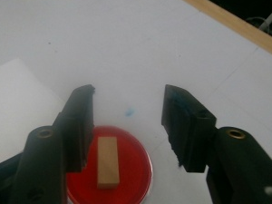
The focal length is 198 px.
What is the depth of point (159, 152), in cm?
19.6
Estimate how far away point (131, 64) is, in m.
0.26
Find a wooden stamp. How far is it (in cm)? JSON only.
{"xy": [106, 163], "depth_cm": 14.5}
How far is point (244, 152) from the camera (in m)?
0.06
